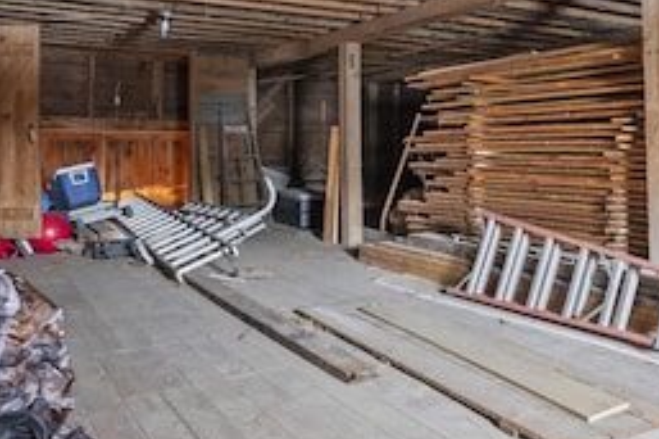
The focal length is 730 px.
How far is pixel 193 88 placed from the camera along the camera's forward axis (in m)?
10.7

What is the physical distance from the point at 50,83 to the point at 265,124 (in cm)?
304

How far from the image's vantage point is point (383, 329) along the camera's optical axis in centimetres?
439

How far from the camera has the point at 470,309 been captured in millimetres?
4799

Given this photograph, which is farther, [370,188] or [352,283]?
[370,188]

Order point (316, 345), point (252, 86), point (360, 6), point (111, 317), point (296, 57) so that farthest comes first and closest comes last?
point (252, 86) > point (296, 57) > point (360, 6) > point (111, 317) > point (316, 345)

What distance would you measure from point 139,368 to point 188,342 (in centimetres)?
46

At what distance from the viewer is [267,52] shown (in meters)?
9.88

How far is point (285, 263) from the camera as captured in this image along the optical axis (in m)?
7.09

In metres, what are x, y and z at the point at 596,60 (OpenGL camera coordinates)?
(1.87, 1.12, -4.81)

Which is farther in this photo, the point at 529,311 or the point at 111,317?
the point at 111,317

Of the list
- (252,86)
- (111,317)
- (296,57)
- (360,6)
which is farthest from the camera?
(252,86)

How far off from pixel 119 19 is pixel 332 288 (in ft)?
13.2

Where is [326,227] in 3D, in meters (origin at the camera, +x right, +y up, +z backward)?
(0.04, -0.06, -8.45)

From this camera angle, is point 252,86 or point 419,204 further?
point 252,86

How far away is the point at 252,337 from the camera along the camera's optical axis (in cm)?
450

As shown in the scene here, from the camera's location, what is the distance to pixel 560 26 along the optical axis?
774cm

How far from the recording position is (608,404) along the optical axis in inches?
114

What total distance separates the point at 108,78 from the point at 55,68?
0.66 metres

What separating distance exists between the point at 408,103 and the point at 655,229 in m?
8.28

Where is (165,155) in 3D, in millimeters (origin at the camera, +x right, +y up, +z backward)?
(-2240, 973, -11293)

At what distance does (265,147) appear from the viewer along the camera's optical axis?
12.3 m

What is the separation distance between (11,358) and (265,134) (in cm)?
937
